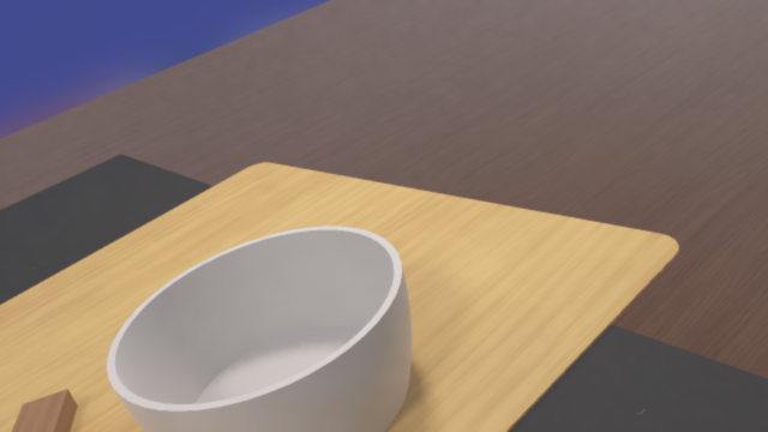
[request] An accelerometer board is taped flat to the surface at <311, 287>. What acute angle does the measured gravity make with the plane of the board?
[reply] 13 deg
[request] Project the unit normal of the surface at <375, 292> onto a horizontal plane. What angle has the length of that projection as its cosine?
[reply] 13 deg
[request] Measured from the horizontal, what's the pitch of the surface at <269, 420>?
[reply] 85 deg
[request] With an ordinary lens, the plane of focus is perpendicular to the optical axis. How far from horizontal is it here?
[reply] 65 deg
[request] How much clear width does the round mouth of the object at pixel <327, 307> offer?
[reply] 14 centimetres
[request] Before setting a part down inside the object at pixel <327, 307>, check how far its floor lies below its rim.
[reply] 6 centimetres
